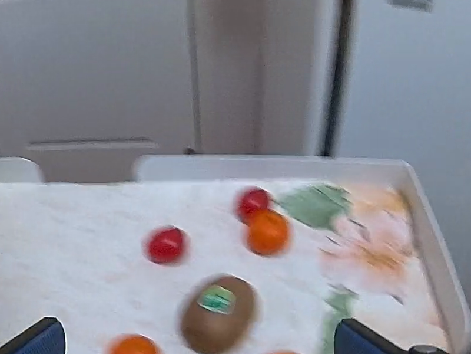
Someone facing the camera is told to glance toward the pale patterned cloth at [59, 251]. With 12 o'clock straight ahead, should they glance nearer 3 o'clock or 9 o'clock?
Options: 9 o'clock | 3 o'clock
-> 3 o'clock
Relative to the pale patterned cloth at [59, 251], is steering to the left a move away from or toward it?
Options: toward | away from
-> toward
